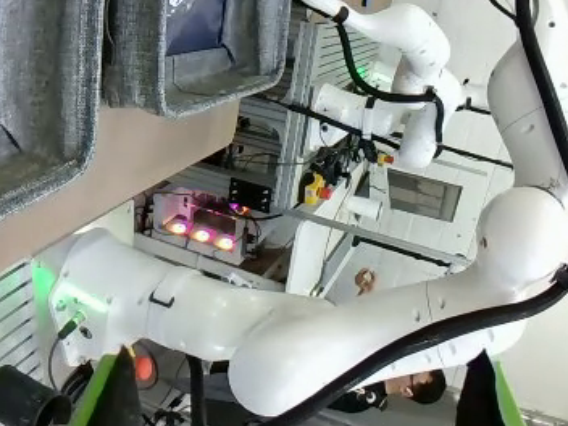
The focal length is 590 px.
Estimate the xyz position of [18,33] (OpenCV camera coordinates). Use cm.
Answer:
(-20.0, -13.8, 40.0)

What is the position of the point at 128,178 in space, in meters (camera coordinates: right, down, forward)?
(-0.174, -0.039, 0.642)

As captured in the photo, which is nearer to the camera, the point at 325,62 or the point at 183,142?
the point at 183,142

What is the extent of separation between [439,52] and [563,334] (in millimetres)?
2784

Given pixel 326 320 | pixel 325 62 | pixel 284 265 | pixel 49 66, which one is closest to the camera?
pixel 49 66

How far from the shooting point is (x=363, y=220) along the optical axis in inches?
104.88

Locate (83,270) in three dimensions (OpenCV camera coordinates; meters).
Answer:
(-0.278, 0.079, 0.780)

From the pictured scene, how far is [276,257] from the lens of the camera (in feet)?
7.897

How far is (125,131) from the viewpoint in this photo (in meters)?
0.608

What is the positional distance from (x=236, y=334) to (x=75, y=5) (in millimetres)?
473

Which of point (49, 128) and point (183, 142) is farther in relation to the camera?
point (183, 142)

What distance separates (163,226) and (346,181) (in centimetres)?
84.3

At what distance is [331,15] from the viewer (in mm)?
1253

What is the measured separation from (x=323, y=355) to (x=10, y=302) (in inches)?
16.22

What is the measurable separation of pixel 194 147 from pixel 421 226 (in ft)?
8.655

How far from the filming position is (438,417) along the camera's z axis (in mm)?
3584

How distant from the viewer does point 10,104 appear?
1.376 ft

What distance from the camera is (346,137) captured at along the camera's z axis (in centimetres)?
202.3

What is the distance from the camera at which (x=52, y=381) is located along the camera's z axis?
2.689 ft

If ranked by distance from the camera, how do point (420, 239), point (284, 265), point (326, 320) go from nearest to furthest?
1. point (326, 320)
2. point (284, 265)
3. point (420, 239)

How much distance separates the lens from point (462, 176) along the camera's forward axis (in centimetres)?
305.3

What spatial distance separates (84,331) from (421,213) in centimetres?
237.8
